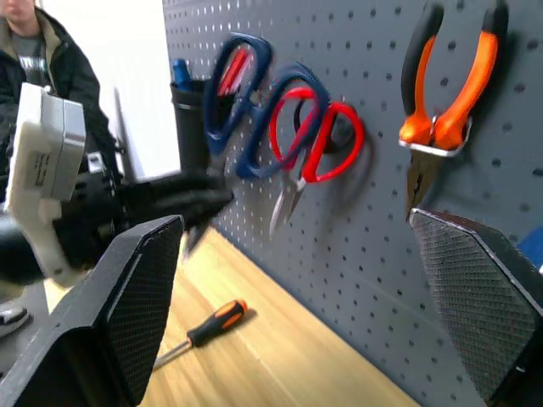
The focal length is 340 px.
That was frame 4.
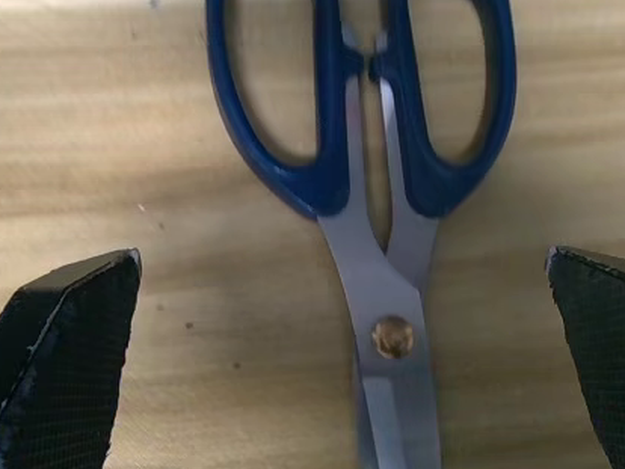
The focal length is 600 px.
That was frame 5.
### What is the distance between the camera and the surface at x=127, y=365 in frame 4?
6.5 cm

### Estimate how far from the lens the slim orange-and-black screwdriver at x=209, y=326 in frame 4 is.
42.2 cm

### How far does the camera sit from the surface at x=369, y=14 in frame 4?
28.2 cm

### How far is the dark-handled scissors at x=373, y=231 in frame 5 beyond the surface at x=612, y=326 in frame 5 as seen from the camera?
6.9 cm

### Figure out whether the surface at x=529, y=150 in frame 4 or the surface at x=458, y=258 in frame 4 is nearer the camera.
The surface at x=458, y=258 in frame 4

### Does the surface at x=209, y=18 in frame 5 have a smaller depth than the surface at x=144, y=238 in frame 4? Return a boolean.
False

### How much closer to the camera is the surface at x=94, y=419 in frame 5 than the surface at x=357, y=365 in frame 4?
29.3 cm

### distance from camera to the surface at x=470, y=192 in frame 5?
15.4 cm

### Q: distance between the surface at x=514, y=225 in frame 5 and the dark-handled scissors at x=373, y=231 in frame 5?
3.9 cm

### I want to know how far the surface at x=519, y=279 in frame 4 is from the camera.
6.4 cm

